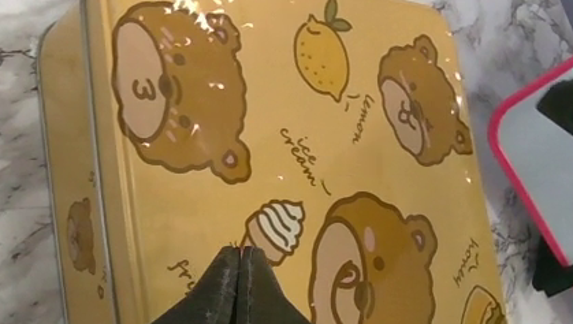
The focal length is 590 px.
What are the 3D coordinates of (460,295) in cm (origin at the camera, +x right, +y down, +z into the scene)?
(7.7, 6.0, 26.4)

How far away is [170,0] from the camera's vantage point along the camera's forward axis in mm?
202

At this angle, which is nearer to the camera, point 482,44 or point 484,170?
point 484,170

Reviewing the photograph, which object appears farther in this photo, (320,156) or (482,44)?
(482,44)

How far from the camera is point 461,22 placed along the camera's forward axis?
1.482ft

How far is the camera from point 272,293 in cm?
10.8

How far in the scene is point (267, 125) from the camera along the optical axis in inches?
8.58

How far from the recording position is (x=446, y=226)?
26.8cm

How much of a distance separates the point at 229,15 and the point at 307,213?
78 millimetres

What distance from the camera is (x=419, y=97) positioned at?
10.79 inches

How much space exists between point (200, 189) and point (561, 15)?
0.51m

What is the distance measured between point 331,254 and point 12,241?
116 mm

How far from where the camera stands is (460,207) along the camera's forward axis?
0.908 ft

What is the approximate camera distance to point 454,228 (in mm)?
271

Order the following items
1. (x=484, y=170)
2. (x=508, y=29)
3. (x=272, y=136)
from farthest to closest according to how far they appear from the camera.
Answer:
1. (x=508, y=29)
2. (x=484, y=170)
3. (x=272, y=136)

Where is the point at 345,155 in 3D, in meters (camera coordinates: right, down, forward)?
(0.023, -0.003, 0.239)

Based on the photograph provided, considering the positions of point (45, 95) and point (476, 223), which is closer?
point (45, 95)

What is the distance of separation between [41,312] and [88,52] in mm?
95

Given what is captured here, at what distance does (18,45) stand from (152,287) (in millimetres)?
115

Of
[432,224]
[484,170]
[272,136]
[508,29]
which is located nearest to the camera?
[272,136]

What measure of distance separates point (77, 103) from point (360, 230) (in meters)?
0.12

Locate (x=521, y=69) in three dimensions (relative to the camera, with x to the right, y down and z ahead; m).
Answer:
(0.195, -0.077, 0.499)

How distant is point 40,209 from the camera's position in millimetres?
216
